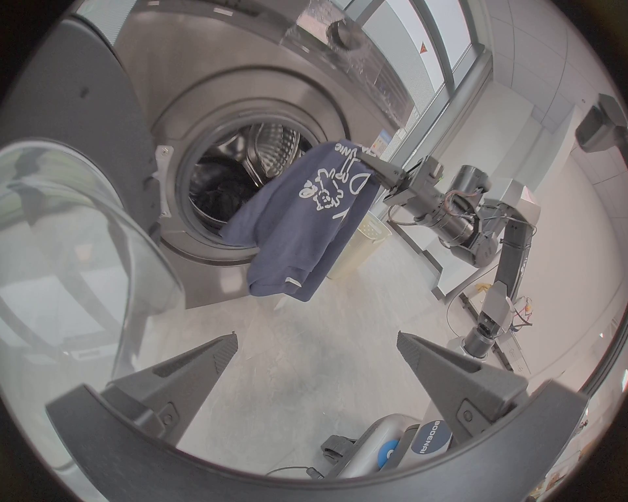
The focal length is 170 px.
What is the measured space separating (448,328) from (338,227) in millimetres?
1821

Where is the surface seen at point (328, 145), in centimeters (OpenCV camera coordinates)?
(2.1, -15.0, 22.0)

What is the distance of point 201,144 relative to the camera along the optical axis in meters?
0.201

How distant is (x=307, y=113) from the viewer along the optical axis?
256 millimetres

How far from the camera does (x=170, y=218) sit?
0.843 feet

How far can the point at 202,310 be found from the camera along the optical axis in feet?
1.696

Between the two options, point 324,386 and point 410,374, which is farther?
point 410,374

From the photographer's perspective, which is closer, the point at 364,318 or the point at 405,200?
the point at 405,200

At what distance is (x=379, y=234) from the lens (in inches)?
41.88

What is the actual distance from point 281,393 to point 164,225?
585 mm

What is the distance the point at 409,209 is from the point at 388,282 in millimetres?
1181

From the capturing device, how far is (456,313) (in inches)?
62.42

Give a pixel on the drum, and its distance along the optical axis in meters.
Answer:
(219, 192), 0.471 meters

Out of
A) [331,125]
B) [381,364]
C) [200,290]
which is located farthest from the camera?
[381,364]

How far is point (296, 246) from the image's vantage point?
10.87 inches

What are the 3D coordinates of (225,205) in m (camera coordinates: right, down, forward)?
(-0.254, -0.130, 0.451)

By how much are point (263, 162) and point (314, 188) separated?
1.440ft

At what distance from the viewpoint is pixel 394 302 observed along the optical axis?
44.37 inches
